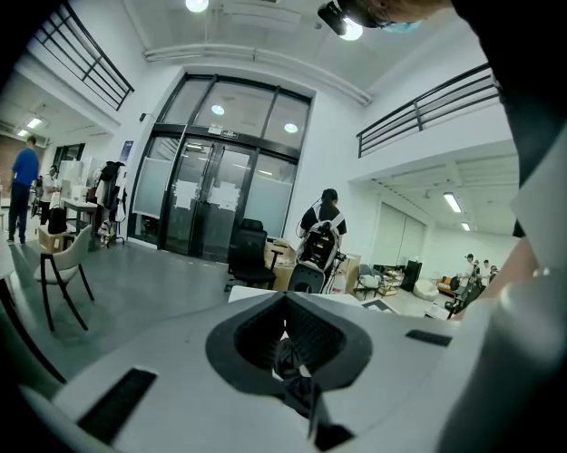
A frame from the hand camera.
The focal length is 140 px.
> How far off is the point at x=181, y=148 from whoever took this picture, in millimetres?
2287 millimetres
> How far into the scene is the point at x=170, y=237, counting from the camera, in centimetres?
239 centimetres
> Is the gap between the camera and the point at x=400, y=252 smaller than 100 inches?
no
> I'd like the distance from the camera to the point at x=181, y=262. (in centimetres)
222 centimetres
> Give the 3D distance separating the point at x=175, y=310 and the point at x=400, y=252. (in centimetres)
545 centimetres
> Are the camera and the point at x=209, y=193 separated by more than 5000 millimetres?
no
